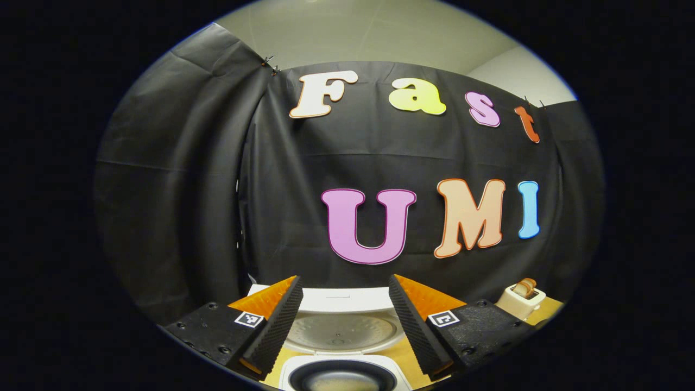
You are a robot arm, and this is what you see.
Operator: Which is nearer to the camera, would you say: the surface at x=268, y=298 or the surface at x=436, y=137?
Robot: the surface at x=268, y=298
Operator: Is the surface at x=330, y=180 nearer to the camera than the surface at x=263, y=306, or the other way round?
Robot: the surface at x=263, y=306
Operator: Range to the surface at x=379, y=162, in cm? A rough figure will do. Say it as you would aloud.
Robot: fifty-five centimetres
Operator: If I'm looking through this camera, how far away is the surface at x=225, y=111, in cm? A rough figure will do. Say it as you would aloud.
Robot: forty-two centimetres
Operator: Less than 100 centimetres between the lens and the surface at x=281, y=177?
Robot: yes
